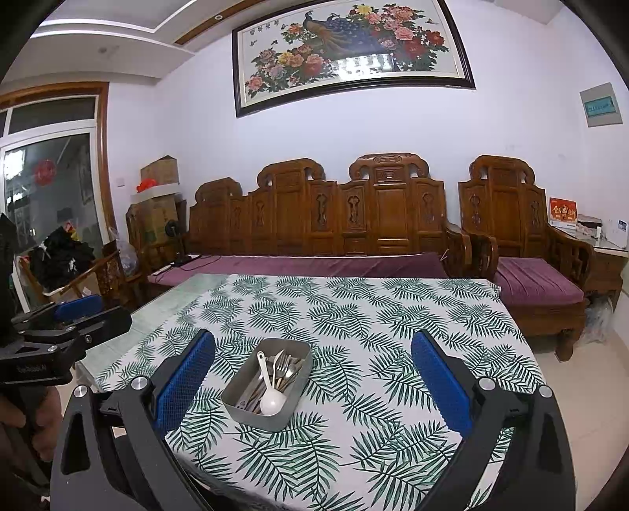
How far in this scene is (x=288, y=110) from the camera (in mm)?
1527

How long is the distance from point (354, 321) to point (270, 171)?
56.30 inches

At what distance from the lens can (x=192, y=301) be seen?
2.943 feet

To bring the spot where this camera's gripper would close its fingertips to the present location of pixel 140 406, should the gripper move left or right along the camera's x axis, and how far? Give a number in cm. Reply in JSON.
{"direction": "left", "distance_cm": 5.8}

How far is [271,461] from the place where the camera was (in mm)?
289

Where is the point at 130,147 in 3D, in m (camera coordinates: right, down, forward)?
(-1.903, -1.224, 1.769)

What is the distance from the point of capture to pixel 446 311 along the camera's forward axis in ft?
2.072

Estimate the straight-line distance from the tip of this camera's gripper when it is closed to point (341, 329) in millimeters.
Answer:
530

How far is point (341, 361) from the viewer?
0.517 metres

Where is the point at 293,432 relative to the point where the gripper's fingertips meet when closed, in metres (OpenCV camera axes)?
(-0.035, 0.253, 0.216)

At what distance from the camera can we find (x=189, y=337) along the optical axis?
647mm

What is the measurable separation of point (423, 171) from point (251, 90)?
1.457 metres

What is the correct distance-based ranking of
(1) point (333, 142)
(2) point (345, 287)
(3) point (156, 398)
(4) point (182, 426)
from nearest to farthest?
(3) point (156, 398) → (4) point (182, 426) → (2) point (345, 287) → (1) point (333, 142)

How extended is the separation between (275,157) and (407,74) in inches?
45.55

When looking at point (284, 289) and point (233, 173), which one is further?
point (233, 173)

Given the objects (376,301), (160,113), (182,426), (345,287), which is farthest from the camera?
(160,113)

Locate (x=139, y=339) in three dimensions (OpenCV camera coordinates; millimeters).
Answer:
(-586, 251, 635)

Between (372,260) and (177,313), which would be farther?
(372,260)

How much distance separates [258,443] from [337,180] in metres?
1.571

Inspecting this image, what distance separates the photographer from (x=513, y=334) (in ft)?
1.500

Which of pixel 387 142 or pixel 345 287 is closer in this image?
pixel 345 287

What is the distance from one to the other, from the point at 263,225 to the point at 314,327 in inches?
50.81

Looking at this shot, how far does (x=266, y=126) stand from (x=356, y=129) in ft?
2.275

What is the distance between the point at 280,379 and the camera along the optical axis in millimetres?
468

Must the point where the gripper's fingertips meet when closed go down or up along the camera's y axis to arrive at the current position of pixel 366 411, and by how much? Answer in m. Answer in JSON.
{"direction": "down", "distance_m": 0.227}

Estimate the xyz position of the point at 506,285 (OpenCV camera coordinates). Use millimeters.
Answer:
(862, 91, 826)

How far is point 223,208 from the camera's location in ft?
6.294
